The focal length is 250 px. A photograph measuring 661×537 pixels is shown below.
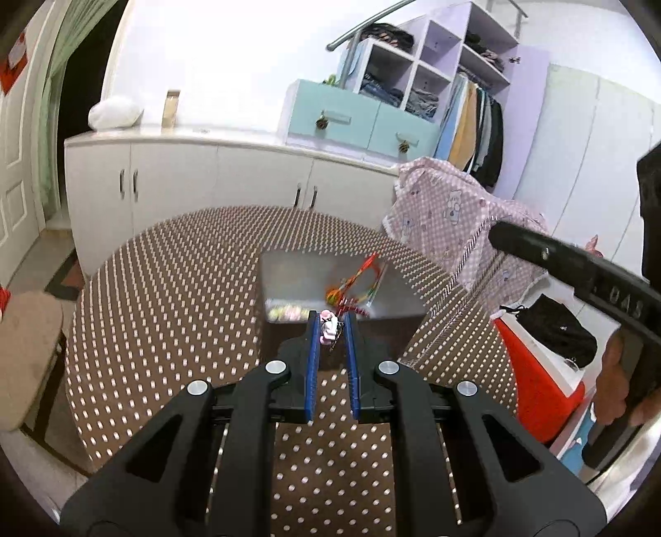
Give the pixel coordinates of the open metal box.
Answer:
(289, 281)

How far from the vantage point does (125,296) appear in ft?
0.668

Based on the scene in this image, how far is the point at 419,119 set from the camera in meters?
1.053

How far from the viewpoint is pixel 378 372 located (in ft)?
0.248

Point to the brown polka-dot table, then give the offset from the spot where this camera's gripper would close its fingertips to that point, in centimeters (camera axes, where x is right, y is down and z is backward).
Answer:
(165, 310), offset (-16.6, 2.0, -8.2)

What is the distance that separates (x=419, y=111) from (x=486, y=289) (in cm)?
91.1

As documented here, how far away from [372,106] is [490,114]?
2.384 feet

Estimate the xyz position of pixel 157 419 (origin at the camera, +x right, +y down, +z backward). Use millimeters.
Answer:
(-49, 46, -48)

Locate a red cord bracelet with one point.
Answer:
[358, 277]

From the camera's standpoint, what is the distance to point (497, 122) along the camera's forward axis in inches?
42.46

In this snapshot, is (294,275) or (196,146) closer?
(294,275)

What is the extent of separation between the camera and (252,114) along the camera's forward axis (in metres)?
1.165

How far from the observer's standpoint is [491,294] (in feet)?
3.163

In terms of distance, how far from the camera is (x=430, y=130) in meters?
1.090

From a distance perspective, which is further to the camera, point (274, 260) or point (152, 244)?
point (152, 244)

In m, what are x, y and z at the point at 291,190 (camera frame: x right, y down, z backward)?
(-0.161, -0.260, -0.986)

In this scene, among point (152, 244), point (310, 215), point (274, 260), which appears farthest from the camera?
point (310, 215)

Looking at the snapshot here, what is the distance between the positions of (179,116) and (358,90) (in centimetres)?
93.1

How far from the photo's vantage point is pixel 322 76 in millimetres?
1145

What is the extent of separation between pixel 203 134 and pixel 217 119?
360mm
